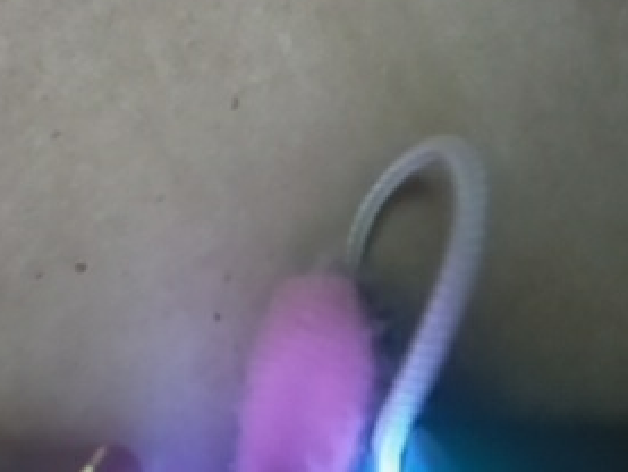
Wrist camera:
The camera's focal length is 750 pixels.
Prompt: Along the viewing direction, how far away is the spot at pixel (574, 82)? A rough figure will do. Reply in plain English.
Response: Roughly 7 cm.

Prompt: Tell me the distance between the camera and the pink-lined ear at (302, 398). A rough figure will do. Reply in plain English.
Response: Around 7 cm.

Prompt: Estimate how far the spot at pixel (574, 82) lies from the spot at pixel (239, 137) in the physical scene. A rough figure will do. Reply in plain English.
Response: The distance is about 3 cm.

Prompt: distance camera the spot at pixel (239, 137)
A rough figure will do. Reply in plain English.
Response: Around 7 cm.

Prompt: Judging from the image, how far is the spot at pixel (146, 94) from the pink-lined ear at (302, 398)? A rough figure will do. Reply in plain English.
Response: 3 cm or so.

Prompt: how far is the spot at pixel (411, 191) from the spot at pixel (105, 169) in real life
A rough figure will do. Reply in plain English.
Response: Roughly 3 cm.

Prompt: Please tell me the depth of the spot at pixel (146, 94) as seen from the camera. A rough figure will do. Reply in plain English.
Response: 7 cm.

